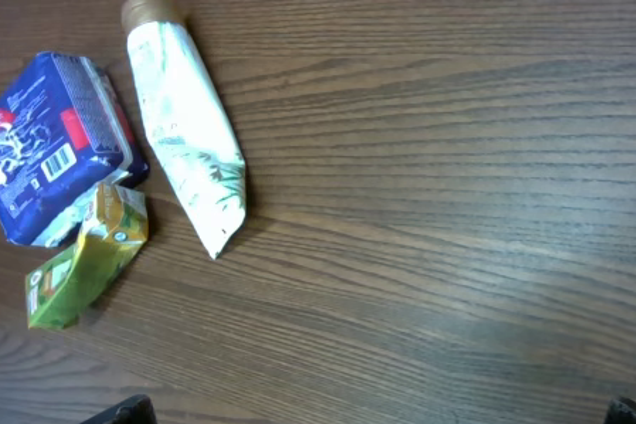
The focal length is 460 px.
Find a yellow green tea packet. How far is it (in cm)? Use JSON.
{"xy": [74, 277], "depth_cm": 36.8}
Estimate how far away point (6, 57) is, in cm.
48.7
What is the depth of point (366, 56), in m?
0.34
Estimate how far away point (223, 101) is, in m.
0.38
